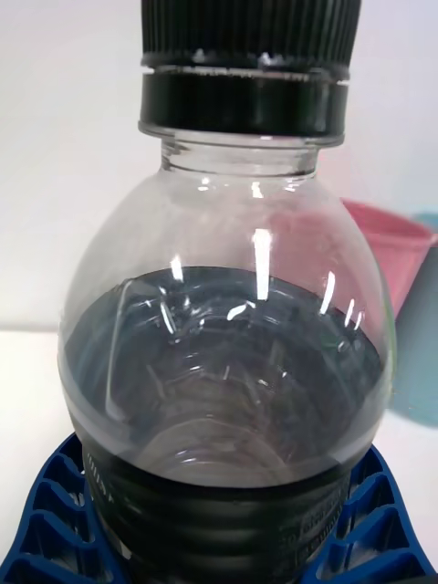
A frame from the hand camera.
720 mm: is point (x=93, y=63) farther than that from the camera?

Nope

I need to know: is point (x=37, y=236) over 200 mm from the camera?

Yep

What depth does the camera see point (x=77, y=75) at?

Looks like 343 mm.

